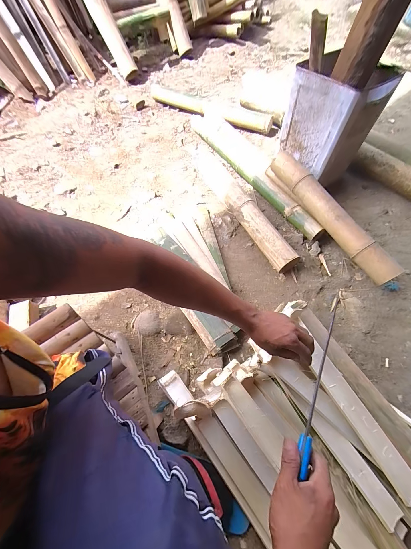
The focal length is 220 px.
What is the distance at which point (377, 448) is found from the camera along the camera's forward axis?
443mm

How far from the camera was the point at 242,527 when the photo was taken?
0.433m

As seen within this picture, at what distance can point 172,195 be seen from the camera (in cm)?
97.0

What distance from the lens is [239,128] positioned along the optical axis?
49.63 inches

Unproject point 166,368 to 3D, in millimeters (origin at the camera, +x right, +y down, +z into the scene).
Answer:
(-114, 282, 634)

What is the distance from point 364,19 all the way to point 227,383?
1091 millimetres

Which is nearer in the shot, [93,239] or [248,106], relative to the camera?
[93,239]

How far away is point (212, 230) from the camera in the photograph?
855 mm

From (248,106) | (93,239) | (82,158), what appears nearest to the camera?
(93,239)

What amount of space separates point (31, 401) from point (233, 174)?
1097 millimetres

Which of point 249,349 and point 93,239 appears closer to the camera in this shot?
point 93,239

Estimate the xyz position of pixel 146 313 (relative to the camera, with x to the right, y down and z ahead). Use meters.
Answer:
(-0.188, 0.129, 0.703)

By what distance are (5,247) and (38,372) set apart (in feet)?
0.622

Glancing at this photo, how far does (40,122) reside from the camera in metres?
1.425

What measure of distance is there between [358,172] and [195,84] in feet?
4.575

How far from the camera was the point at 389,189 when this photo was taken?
989 mm

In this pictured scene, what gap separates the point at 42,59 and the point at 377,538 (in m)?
2.402

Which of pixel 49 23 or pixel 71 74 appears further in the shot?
pixel 71 74

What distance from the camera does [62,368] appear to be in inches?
15.29

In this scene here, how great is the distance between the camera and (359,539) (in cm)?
40.1

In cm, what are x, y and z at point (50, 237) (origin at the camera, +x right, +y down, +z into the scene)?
(-12.4, -2.8, 18.5)

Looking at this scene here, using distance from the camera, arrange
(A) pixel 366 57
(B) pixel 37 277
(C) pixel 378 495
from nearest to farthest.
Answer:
(B) pixel 37 277 → (C) pixel 378 495 → (A) pixel 366 57

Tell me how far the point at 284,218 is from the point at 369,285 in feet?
1.295
